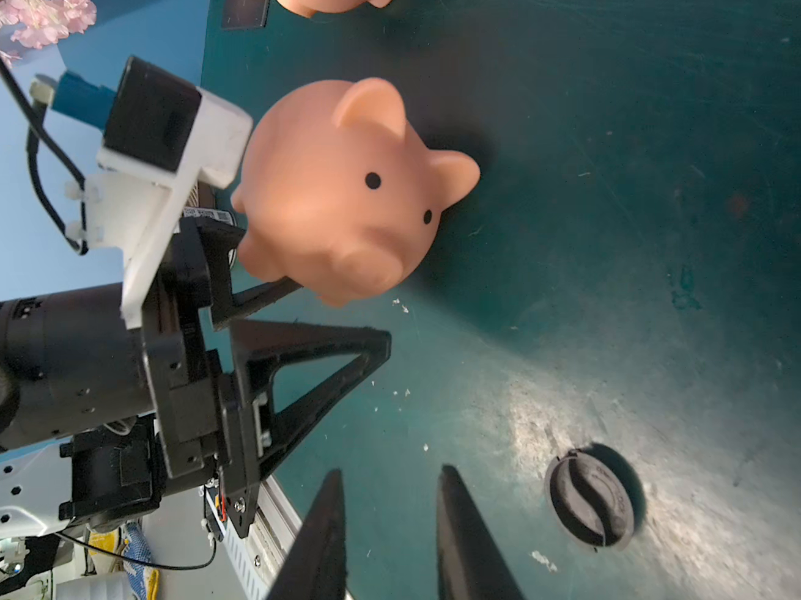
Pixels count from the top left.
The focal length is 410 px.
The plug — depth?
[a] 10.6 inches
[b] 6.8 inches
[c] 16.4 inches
[b]
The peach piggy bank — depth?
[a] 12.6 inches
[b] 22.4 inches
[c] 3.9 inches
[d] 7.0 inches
[d]
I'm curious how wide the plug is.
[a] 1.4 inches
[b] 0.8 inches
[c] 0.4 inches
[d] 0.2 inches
[a]
